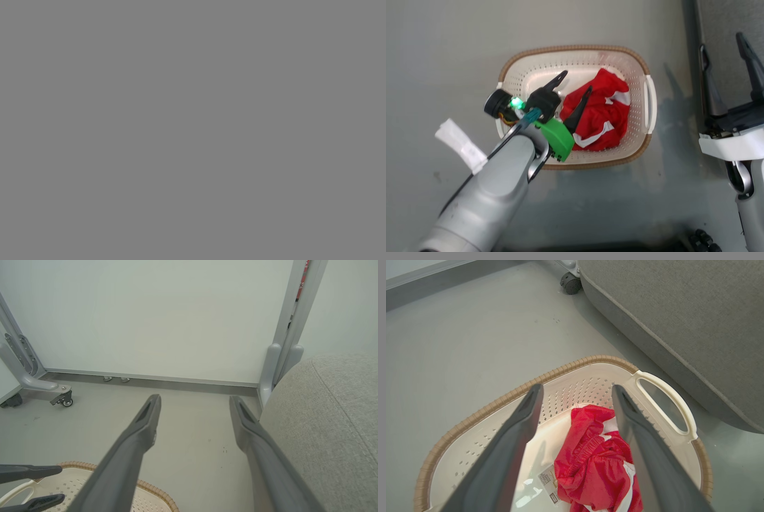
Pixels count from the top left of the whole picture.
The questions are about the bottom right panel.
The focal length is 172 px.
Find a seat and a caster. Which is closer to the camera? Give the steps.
Seat: pixel (698, 323), depth ~ 26.8 cm
Caster: pixel (570, 284), depth ~ 50.4 cm
Compare the depths: 26.8 < 50.4
Closer: seat
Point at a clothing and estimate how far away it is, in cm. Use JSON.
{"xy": [590, 456], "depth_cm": 25.4}
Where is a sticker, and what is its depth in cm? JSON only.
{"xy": [549, 484], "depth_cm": 29.2}
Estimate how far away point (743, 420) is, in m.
0.28
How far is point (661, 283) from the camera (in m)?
0.28
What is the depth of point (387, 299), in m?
0.36
